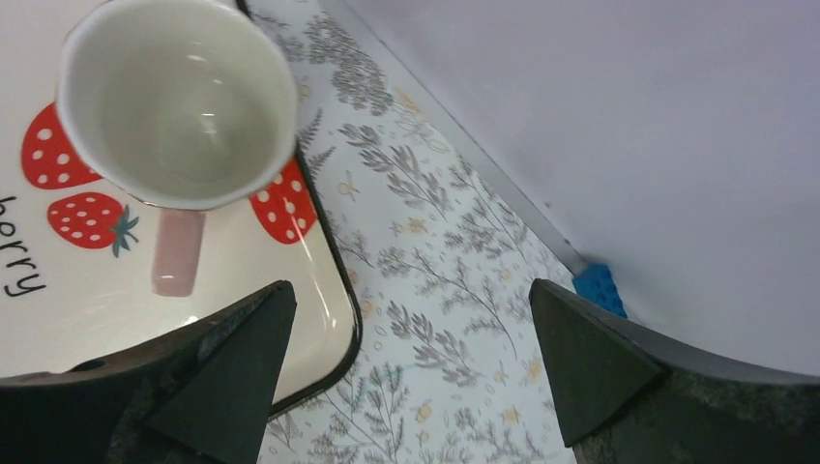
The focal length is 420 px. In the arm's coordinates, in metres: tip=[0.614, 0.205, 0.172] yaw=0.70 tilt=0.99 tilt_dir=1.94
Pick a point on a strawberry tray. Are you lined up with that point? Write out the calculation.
Strawberry tray: at (83, 309)
Spot straight below the gripper: (314, 271)
Gap right in the picture ~ -0.130 m
Gap up in the picture ~ -0.019 m
Picture right, in the arm's axes = (cos(yaw), sin(yaw)) = (cos(0.70), sin(0.70)) = (0.765, 0.644)
Picture up, in the arm's axes = (-sin(yaw), cos(yaw)) = (-0.644, 0.765)
Move = gap right * picture right + gap up * picture up = -0.130 * (0.765, 0.644) + (-0.019) * (-0.644, 0.765) = (-0.087, -0.098) m
New position = tip + move = (0.614, 0.205) + (-0.087, -0.098) = (0.527, 0.107) m
Distance to move = sqrt((-0.087)**2 + (-0.098)**2) = 0.131 m
Lined up (within 0.02 m)? 0.131 >= 0.02, so no
